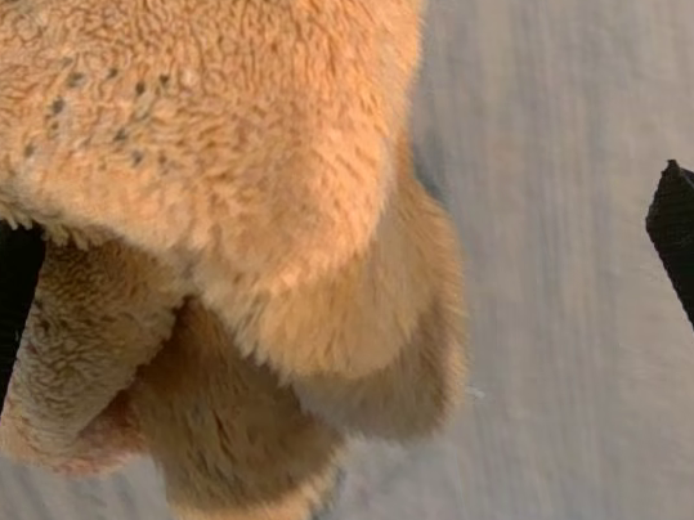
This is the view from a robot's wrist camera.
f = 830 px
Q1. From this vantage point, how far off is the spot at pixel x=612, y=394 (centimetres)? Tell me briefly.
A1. Roughly 26.4 centimetres.

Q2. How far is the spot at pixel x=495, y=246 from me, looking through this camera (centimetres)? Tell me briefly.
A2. The camera is 23.0 centimetres from the spot at pixel x=495, y=246.

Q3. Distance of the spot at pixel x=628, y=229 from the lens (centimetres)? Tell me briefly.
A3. Around 24.5 centimetres.

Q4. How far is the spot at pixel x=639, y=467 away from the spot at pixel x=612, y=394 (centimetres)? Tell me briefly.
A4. I get 3.6 centimetres.

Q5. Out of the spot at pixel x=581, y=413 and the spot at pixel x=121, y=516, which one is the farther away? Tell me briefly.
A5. The more distant is the spot at pixel x=581, y=413.

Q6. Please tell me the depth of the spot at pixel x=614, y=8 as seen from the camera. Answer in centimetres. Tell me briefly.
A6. Its depth is about 21.8 centimetres.

